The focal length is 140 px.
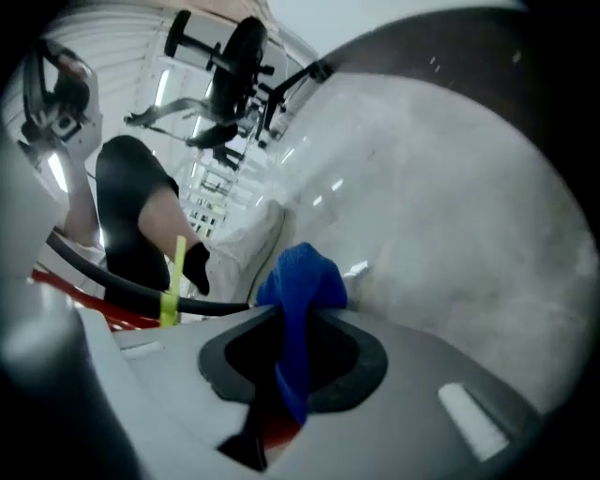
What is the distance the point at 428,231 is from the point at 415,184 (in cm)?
4.5

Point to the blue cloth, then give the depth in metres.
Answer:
(300, 291), 0.097 metres

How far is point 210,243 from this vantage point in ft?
0.886

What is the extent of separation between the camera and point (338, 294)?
0.348 feet

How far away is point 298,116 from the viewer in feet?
1.645

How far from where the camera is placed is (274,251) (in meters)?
0.262

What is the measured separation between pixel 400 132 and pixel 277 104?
2.752 feet

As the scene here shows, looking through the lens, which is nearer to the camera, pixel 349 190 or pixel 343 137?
pixel 349 190

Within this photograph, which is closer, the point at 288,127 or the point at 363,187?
the point at 363,187

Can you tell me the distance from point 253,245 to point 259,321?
22.0cm

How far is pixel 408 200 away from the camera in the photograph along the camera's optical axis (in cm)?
10.4

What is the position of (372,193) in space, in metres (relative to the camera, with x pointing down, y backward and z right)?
(-0.044, -0.137, 0.080)

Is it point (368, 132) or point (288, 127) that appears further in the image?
point (288, 127)

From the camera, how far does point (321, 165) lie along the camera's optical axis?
0.230 m

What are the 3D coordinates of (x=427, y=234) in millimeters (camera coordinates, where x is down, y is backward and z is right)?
(0, -85, 98)

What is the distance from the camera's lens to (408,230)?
9.9 centimetres

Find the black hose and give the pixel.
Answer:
(131, 292)

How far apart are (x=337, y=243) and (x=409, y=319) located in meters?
0.101

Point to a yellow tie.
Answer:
(169,307)

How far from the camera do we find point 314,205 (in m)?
0.210
